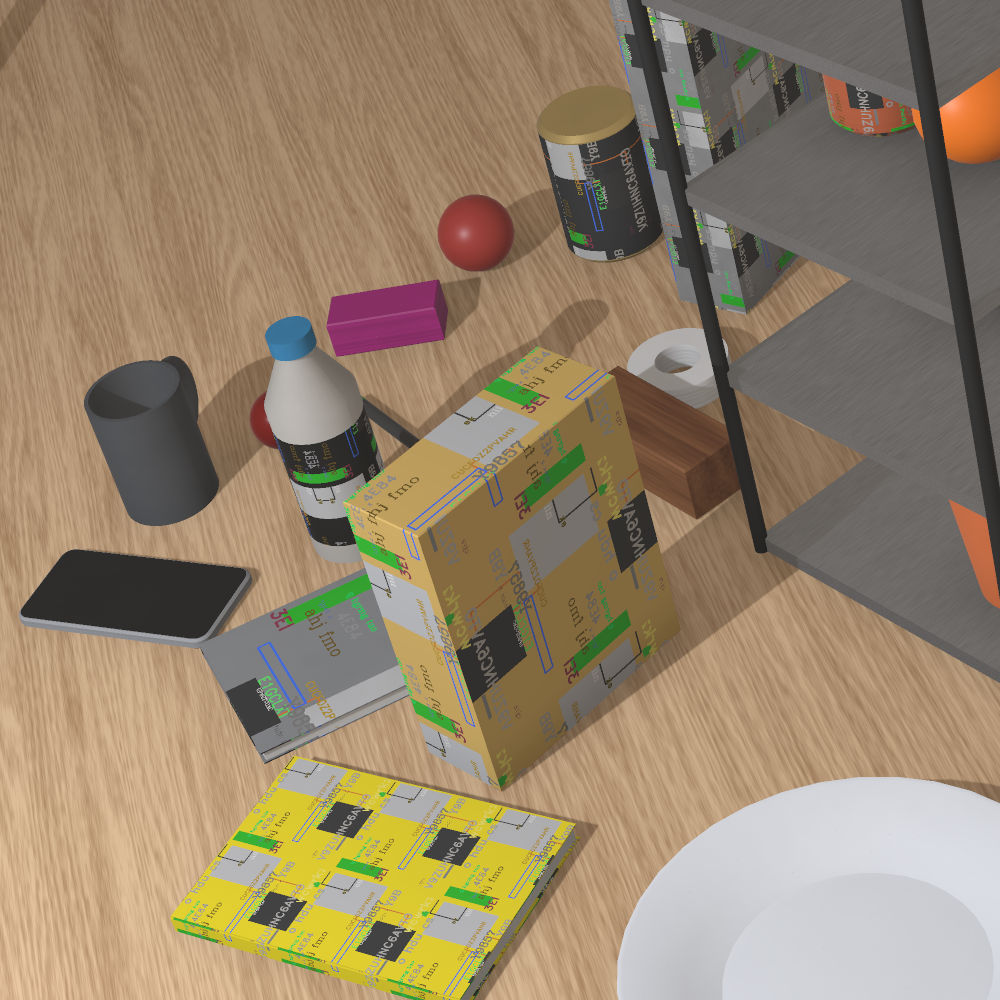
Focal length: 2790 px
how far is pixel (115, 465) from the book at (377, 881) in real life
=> 0.44 metres
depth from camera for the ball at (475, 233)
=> 2.03 metres
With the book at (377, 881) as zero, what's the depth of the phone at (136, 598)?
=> 0.26 metres
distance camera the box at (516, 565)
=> 1.58 metres
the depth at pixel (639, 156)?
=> 1.99 metres
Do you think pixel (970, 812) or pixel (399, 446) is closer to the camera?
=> Pixel (970, 812)
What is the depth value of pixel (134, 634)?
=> 1.82 metres
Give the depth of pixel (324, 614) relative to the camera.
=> 1.78 metres
